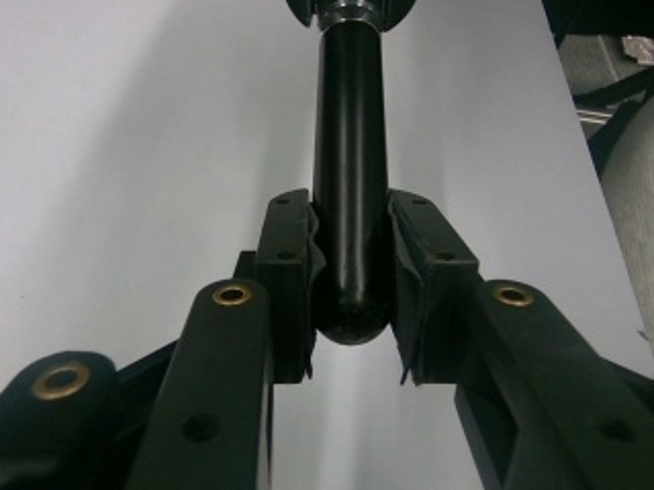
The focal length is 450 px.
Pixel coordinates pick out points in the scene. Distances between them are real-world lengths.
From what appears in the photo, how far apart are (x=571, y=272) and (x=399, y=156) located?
8.5 cm

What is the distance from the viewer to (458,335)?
8.2cm

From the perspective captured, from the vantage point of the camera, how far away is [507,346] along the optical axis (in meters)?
0.064

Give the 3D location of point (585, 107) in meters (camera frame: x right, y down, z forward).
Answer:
(0.689, -0.368, 1.192)

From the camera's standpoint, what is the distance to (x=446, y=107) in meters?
0.224

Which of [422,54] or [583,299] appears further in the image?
[422,54]

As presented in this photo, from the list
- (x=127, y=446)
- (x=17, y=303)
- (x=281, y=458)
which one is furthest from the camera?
(x=17, y=303)

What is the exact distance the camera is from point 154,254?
16.4 centimetres

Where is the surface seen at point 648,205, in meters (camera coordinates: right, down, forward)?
(0.166, -0.021, 0.231)

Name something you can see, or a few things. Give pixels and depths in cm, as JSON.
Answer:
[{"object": "slim pen-like rod", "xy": [350, 174], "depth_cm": 10.4}]

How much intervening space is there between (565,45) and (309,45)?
143.4 cm

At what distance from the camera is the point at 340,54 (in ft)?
0.353

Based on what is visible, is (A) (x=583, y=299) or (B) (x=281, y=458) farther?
(A) (x=583, y=299)

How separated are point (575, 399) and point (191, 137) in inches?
7.32

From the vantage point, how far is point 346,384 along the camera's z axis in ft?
0.462

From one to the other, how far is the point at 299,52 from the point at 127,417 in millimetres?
224

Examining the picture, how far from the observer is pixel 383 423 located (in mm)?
134

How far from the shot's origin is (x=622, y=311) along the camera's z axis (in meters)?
0.162
